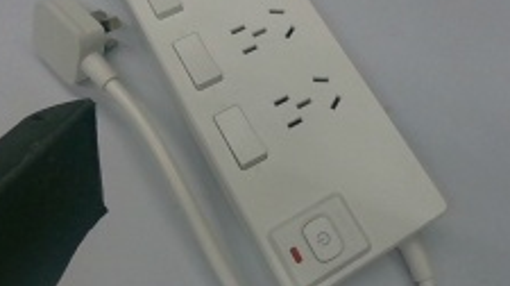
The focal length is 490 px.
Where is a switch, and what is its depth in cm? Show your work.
Position in the image: (250, 153)
Edge pixels: (225, 109), (255, 162)
Size in the image = √((255 - 225)² + (162 - 109)²) = 61 px
True size ≈ 2.9 cm
Distance from the camera = focal length · true size / size in the image = 490 · 2.9 / 61 = 23.3 cm
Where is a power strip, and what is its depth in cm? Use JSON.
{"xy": [320, 173], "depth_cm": 22.5}
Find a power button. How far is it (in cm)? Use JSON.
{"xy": [320, 232], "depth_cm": 21.2}
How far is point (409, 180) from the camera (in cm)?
22.7
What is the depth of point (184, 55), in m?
0.241
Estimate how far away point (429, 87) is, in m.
0.276
